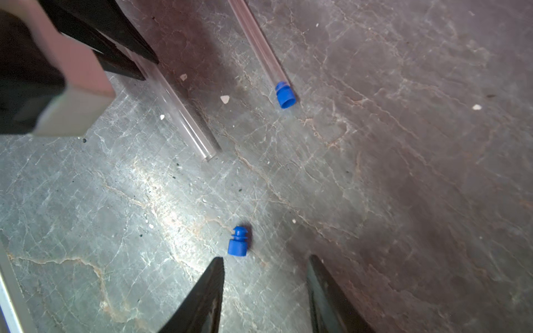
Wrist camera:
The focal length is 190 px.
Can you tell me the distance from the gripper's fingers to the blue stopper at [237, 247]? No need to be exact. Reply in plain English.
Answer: Straight-line range from the fingertips to the blue stopper at [237, 247]: 6 cm.
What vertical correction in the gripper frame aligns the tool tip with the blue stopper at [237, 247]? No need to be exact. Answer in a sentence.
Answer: The TCP, moving up or down in the gripper's frame to center on the blue stopper at [237, 247], needs to go 4 cm down.
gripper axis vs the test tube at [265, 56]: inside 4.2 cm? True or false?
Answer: False
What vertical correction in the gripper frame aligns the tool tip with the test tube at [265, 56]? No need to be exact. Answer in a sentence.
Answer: In gripper coordinates, the vertical correction needed to align with the test tube at [265, 56] is 9 cm up.
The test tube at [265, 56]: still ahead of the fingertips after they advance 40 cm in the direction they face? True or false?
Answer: False
